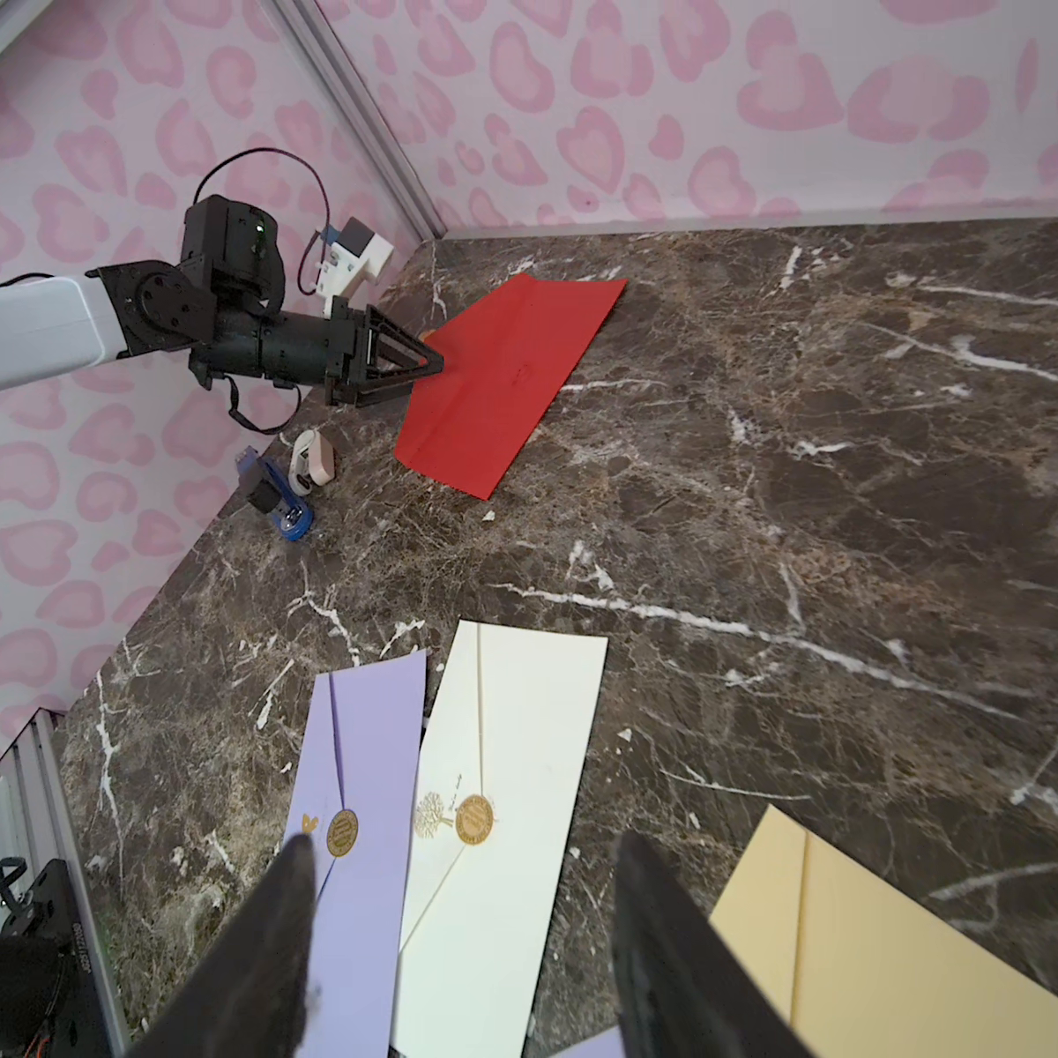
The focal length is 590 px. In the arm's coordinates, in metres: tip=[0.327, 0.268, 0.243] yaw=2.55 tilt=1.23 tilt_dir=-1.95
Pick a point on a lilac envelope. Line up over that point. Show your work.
Lilac envelope: at (356, 769)
Where the gripper would land: (738, 996)
Error right in the image ~ -0.214 m
Error up in the image ~ 0.123 m
Image right, in the arm's axes = (cos(yaw), sin(yaw)) = (cos(2.55), sin(2.55)) = (-0.830, 0.558)
Image up, in the arm's axes = (-sin(yaw), cos(yaw)) = (-0.558, -0.830)
Move = error right * image right + error up * image up = -0.214 * (-0.830, 0.558) + 0.123 * (-0.558, -0.830) = (0.109, -0.222) m
Goal = tip + move = (0.327, 0.268) + (0.109, -0.222) = (0.436, 0.046) m
Distance to move = sqrt(0.109**2 + (-0.222)**2) = 0.247 m
Lined up already (within 0.02 m)? 0.247 >= 0.02, so no
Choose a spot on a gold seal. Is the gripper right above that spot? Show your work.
Gold seal: at (474, 817)
Where the gripper would land: (738, 996)
Error right in the image ~ -0.123 m
Error up in the image ~ 0.081 m
Image right, in the arm's axes = (cos(yaw), sin(yaw)) = (cos(2.55), sin(2.55)) = (-0.830, 0.558)
Image up, in the arm's axes = (-sin(yaw), cos(yaw)) = (-0.558, -0.830)
Move = error right * image right + error up * image up = -0.123 * (-0.830, 0.558) + 0.081 * (-0.558, -0.830) = (0.057, -0.136) m
Goal = tip + move = (0.327, 0.268) + (0.057, -0.136) = (0.384, 0.132) m
Distance to move = sqrt(0.057**2 + (-0.136)**2) = 0.147 m
Lined up (within 0.02 m)? 0.147 >= 0.02, so no
